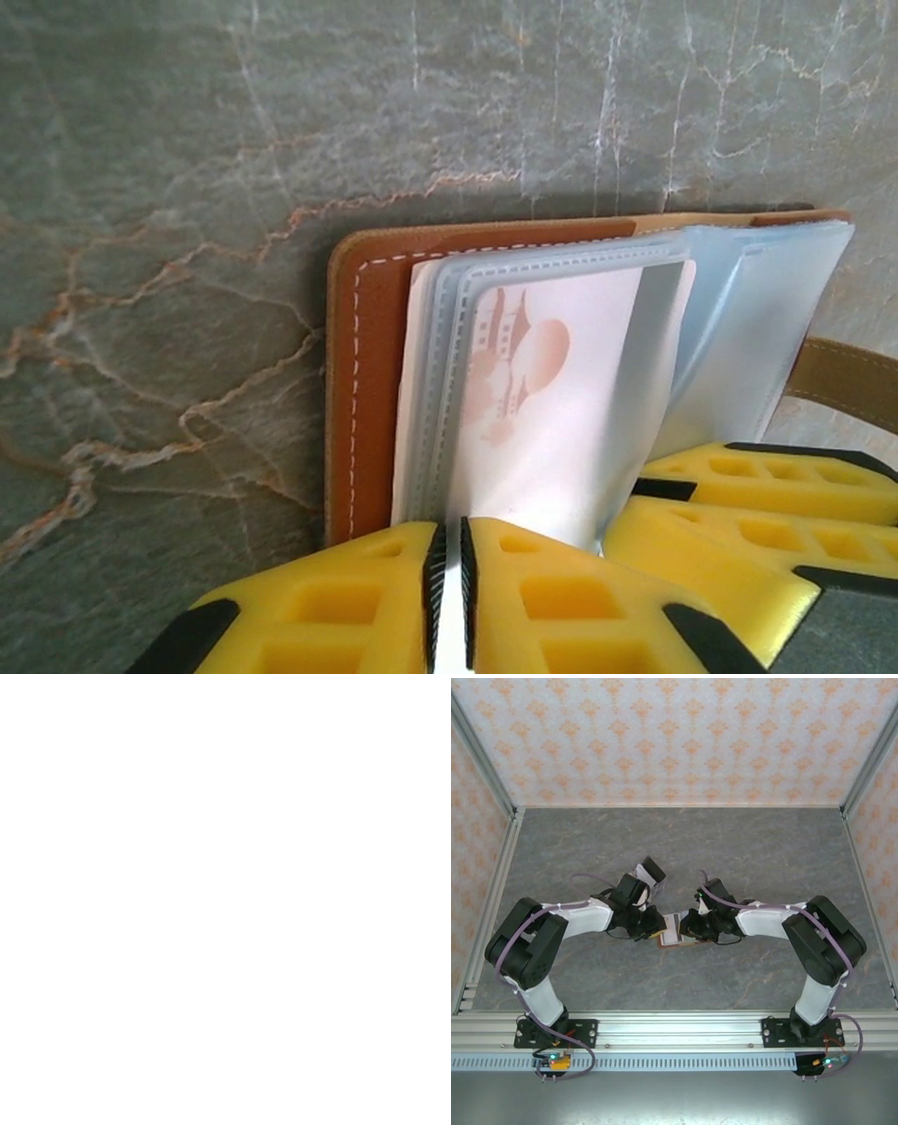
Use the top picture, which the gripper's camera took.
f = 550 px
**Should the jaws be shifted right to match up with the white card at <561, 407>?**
Yes.

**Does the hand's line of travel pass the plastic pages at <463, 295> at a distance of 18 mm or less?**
No.

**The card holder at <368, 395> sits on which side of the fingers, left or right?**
My answer: left.

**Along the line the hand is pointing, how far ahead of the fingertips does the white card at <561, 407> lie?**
1.3 cm from the fingertips.

